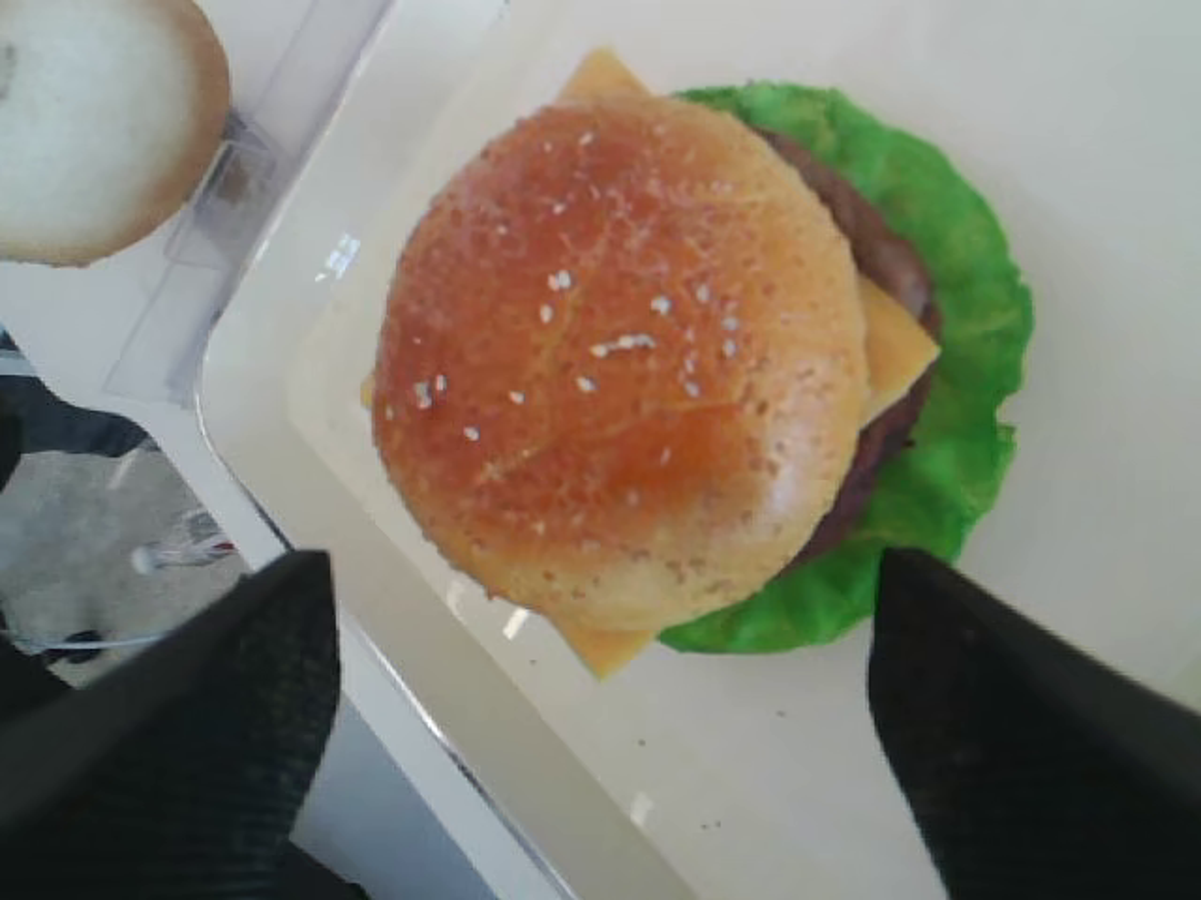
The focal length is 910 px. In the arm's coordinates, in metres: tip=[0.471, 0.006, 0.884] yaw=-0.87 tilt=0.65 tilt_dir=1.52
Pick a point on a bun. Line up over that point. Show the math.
Bun: at (620, 359)
Spot straight below the gripper: (625, 602)
Gap right in the image ~ 0.003 m
Gap up in the image ~ 0.033 m
Image right, in the arm's axes = (cos(yaw), sin(yaw)) = (cos(-0.87), sin(-0.87)) = (0.645, -0.764)
Image up, in the arm's axes = (-sin(yaw), cos(yaw)) = (0.764, 0.645)
Move = gap right * image right + gap up * image up = 0.003 * (0.645, -0.764) + 0.033 * (0.764, 0.645) = (0.027, 0.019) m
Target = tip + move = (0.471, 0.006) + (0.027, 0.019) = (0.498, 0.025) m
Length of the move = sqrt(0.027**2 + 0.019**2) = 0.033 m
Already lined up (within 0.02 m)? 0.033 >= 0.02, so no
